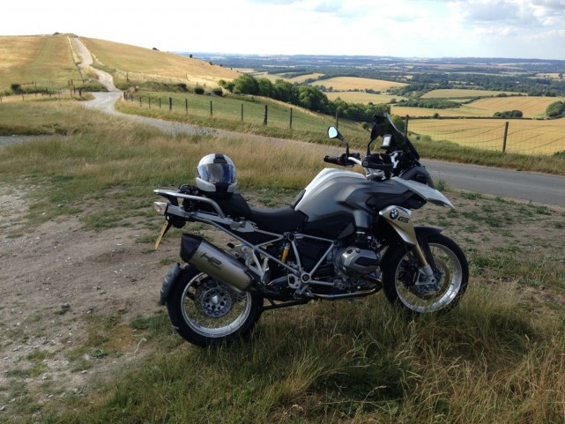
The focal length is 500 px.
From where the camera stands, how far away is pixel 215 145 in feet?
44.8

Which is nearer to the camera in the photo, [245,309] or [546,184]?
[245,309]

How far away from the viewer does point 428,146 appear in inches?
757

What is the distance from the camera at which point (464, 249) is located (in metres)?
6.17

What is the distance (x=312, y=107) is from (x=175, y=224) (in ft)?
192

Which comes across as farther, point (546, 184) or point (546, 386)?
point (546, 184)

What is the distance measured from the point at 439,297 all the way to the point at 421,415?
1453 mm

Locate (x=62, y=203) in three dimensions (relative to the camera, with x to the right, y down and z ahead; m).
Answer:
(-3.67, -0.15, 8.41)

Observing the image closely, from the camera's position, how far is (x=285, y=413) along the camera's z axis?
9.54 feet

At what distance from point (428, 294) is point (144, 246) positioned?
11.5ft

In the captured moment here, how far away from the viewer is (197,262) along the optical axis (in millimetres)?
3408

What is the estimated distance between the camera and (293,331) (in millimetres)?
3742

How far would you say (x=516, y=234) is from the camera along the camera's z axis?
705 centimetres

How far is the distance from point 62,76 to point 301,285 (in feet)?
260

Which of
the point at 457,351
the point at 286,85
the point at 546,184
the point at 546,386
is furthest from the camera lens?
the point at 286,85

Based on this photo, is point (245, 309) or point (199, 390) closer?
point (199, 390)

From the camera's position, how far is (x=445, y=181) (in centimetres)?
1311

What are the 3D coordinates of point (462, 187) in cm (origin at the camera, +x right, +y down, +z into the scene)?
(441, -61, 1238)

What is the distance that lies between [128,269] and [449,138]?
29.3 metres

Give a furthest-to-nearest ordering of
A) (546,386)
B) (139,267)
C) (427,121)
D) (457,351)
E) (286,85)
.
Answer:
(286,85) → (427,121) → (139,267) → (457,351) → (546,386)

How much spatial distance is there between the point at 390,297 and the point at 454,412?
1.25 meters

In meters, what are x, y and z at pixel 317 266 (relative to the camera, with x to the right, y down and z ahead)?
(0.26, 0.40, 3.69)

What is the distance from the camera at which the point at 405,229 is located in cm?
376
